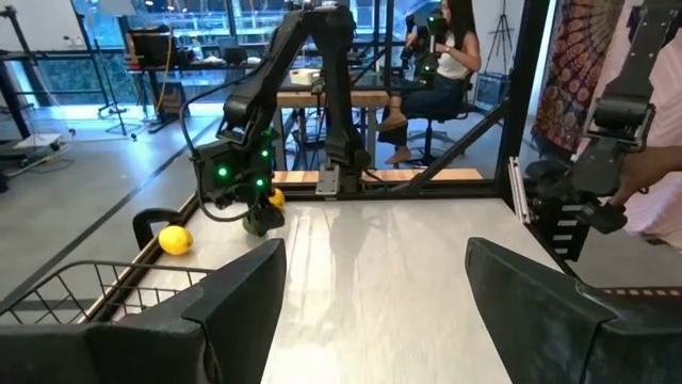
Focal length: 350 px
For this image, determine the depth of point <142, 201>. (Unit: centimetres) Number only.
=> 255.4
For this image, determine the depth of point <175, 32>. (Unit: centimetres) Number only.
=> 365.8
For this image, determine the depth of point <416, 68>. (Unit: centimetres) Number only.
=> 259.0
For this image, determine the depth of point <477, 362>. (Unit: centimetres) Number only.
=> 43.7
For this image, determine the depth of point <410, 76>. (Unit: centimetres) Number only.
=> 265.9
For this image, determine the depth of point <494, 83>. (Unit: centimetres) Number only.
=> 439.6
